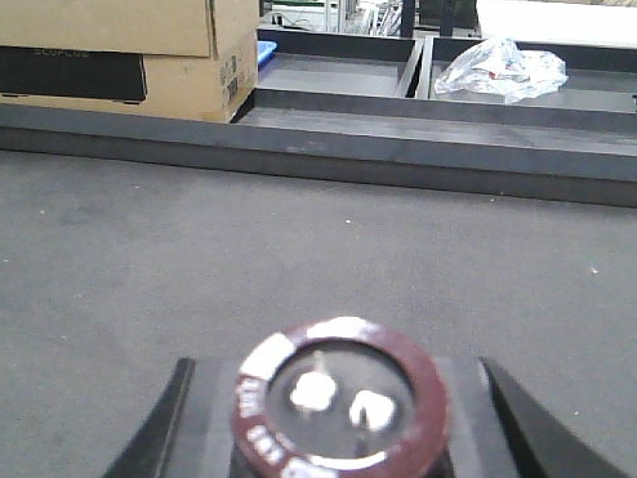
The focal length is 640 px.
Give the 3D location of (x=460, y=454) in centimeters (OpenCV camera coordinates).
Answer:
(2.0, 3.0, 8.9)

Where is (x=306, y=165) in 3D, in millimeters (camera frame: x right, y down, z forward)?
(-18, -109, 936)

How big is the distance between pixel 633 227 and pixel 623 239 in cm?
3.9

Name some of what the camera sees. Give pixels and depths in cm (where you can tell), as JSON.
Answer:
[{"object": "cylindrical capacitor", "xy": [342, 421], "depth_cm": 8.6}, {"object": "cardboard box", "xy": [79, 21], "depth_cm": 91.1}, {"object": "crumpled clear bag", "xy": [502, 68]}, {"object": "raised dark rail", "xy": [439, 156], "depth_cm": 88.6}]

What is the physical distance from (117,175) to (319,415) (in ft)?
3.021

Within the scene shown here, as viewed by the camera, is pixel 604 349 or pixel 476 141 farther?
pixel 476 141

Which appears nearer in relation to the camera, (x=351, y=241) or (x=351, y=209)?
(x=351, y=241)

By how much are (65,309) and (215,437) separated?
639 millimetres

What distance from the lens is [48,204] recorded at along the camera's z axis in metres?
0.872

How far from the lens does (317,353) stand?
95mm

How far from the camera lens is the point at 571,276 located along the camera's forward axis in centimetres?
73.4

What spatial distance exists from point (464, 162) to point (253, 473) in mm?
841

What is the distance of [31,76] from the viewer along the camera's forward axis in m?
0.975

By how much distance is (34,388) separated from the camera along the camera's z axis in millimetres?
581

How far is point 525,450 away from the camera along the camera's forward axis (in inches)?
3.37

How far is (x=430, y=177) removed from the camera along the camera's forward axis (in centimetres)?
90.8

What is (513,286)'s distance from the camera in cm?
71.7

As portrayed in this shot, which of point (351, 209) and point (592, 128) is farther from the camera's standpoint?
point (592, 128)
